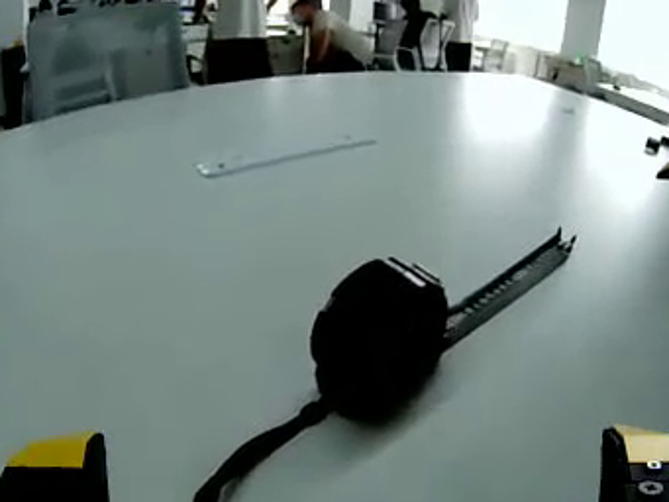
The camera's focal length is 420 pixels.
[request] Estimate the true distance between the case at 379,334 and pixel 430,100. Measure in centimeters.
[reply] 88.6 centimeters
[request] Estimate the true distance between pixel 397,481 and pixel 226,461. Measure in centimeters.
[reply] 9.2 centimeters
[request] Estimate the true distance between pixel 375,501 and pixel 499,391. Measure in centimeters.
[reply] 11.5 centimeters
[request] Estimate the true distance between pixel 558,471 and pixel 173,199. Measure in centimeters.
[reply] 45.6 centimeters
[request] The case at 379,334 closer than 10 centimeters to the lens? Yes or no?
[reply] no
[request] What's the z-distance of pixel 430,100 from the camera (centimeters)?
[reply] 96.7 centimeters
